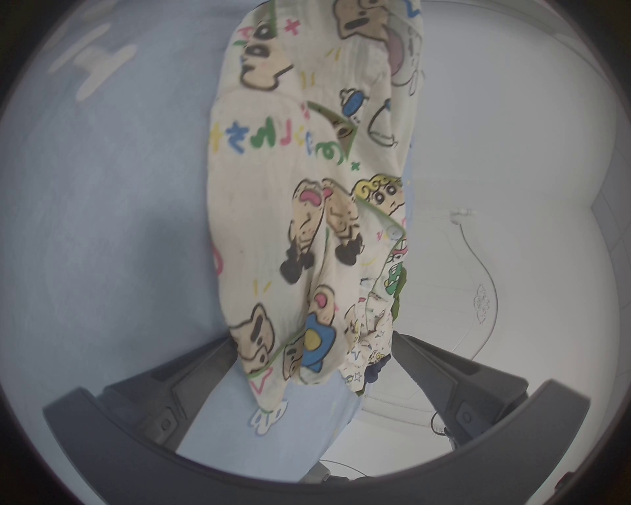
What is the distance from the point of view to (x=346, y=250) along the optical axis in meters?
0.113

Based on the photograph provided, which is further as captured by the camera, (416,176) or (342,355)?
(416,176)

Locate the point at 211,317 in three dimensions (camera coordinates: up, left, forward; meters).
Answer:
(-0.029, 0.048, 0.068)

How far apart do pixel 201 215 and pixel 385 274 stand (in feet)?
0.668

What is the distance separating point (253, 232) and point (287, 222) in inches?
0.70

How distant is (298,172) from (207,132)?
0.149ft

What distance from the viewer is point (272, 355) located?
94 mm

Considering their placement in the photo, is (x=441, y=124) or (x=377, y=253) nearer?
(x=377, y=253)

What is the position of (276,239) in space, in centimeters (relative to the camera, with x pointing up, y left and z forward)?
(0.7, 1.9, 8.3)

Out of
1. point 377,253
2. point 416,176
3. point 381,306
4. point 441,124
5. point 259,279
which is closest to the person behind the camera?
point 259,279

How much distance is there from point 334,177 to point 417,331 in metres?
0.962

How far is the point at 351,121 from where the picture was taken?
9.6 centimetres

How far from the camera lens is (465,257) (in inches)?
33.51

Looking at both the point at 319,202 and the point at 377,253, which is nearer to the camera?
the point at 319,202

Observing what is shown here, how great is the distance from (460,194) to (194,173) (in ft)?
5.766

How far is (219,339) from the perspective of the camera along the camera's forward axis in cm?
7.2

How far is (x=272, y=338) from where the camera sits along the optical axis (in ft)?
0.308

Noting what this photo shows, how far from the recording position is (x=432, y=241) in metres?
0.998

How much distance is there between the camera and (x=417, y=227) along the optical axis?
1.102 m

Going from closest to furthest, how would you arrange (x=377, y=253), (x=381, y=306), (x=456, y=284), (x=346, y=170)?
(x=346, y=170) < (x=377, y=253) < (x=381, y=306) < (x=456, y=284)

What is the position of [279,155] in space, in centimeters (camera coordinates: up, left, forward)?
(4.2, 1.5, 6.8)

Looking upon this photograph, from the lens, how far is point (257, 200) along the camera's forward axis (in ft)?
0.232

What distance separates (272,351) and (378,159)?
148mm
